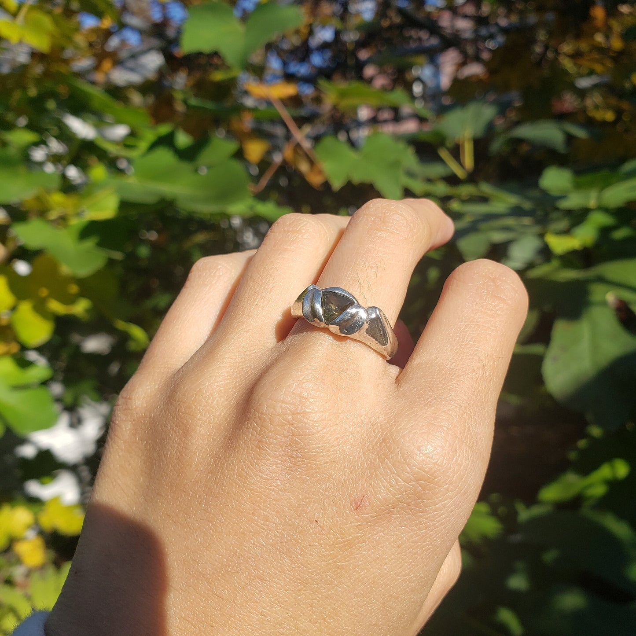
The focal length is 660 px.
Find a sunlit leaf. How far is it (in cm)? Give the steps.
Pixel: (64, 245)
Edge pixels: (14, 224), (104, 263)
Size in the image = sqrt((104 - 14)**2 + (263 - 224)**2) = 98 px
Real size ~ 6.8 cm
Distance from the camera = focal length * real size / size in the image = 660 * 6.8 / 98 = 45.8 cm
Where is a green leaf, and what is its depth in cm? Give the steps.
Pixel: (184, 182)
Edge pixels: (114, 180), (246, 187)
Size in the image = sqrt((246 - 114)**2 + (187 - 180)**2) = 132 px
Real size ~ 10.2 cm
Distance from the camera = focal length * real size / size in the image = 660 * 10.2 / 132 = 51.0 cm
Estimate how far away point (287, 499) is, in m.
0.326
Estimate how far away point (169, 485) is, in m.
0.347
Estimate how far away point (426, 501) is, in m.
0.325
